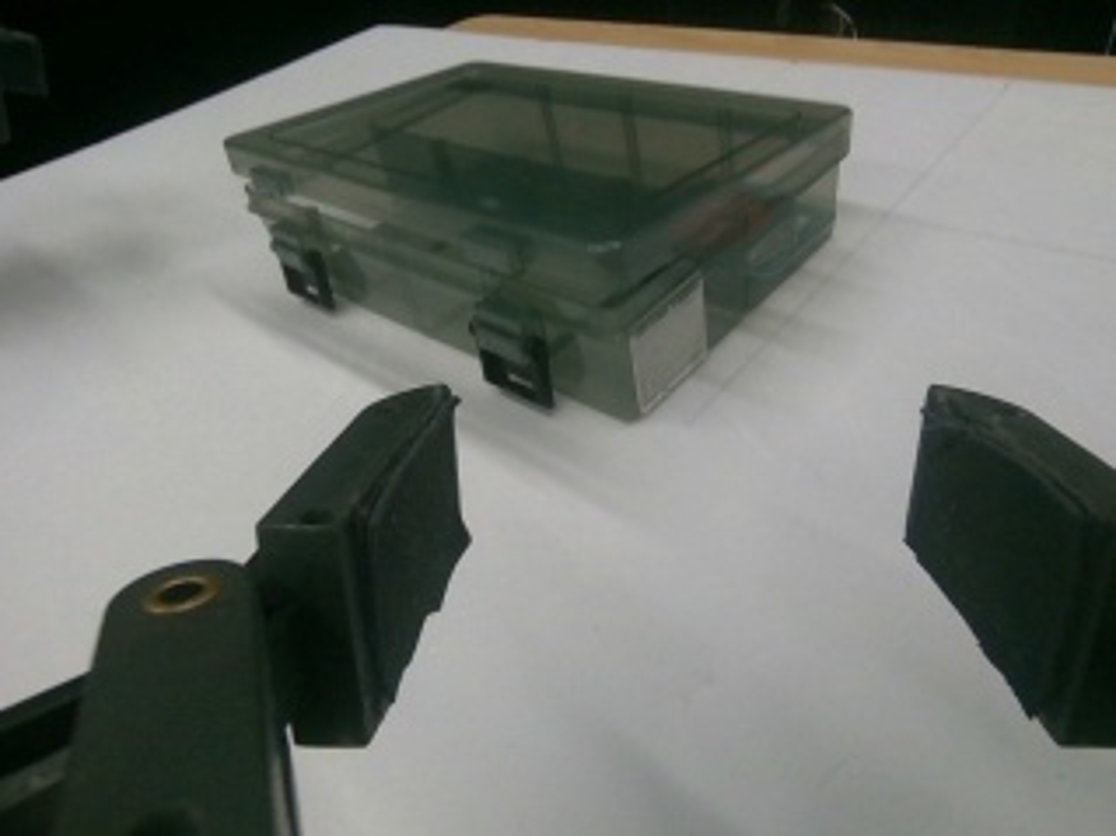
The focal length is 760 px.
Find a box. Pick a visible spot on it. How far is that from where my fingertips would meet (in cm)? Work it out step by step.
Where the fingertips would meet: at (684, 463), depth ≈ 11.2 cm
Box: at (439, 229), depth ≈ 22.3 cm
Ahead = object depth - fingertip depth = 22.3 - 11.2 = 11.1 cm
Right of the fingertips ≈ -6.3 cm
Down from the fingertips ≈ -6.2 cm
Total distance = √(ahead² + right² + down²) = √(11.1² + (-6.3)² + (-6.2)²) = 14.2 cm
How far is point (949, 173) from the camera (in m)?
0.311
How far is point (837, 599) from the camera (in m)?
0.171
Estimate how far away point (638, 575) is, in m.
0.184
